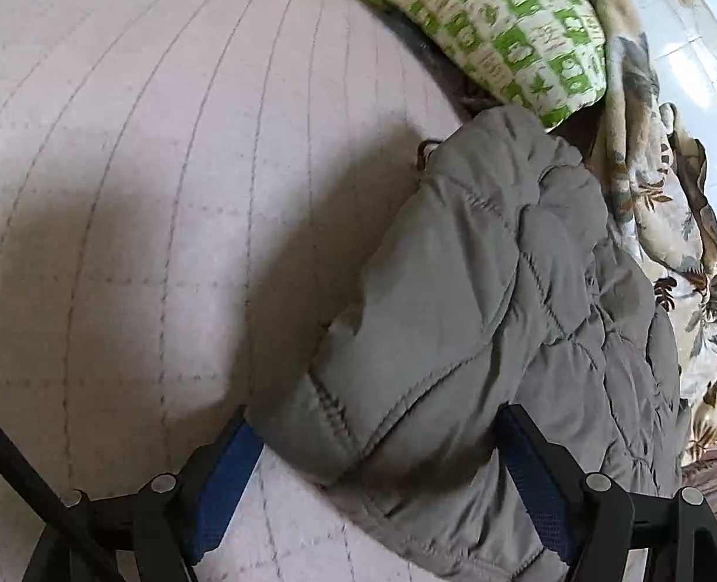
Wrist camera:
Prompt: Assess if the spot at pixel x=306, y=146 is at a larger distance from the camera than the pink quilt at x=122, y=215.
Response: yes

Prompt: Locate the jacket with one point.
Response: x=507, y=332

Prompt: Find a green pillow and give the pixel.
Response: x=489, y=11

